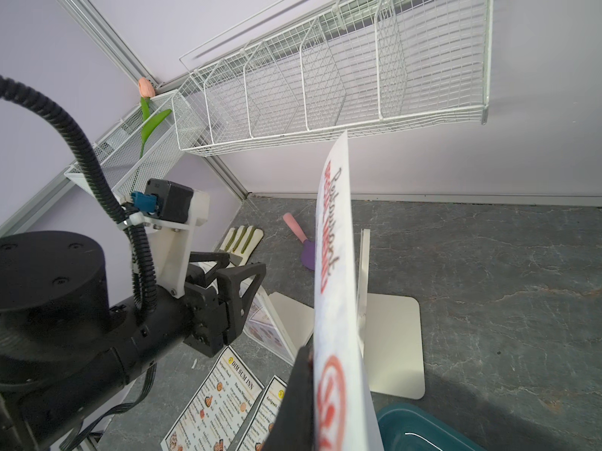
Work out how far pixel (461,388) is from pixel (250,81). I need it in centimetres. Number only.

63.6

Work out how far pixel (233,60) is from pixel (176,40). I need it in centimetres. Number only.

16.3

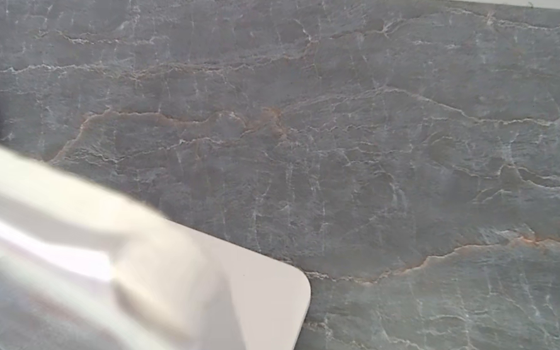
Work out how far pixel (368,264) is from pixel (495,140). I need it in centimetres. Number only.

10.8

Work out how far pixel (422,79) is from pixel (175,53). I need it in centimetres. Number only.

18.2

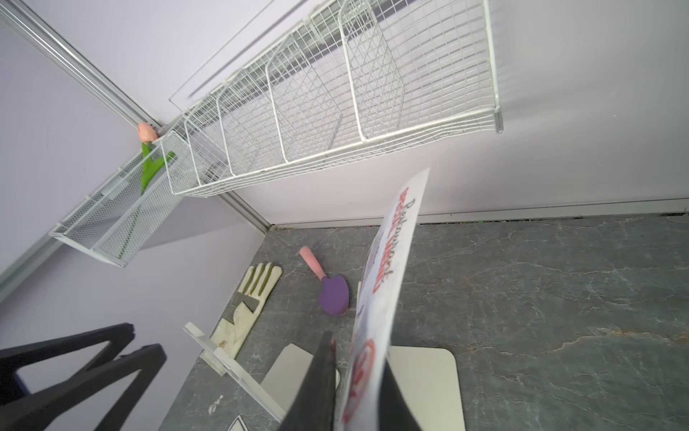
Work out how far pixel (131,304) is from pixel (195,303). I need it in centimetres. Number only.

13.8

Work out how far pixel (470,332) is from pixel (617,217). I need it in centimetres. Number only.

26.0

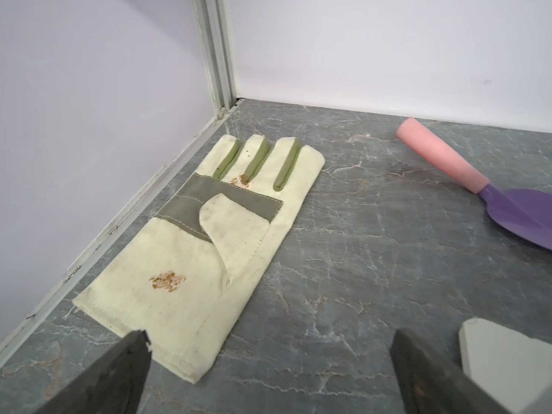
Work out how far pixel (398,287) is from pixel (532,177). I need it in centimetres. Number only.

21.3

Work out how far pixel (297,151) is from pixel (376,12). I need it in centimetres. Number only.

22.0

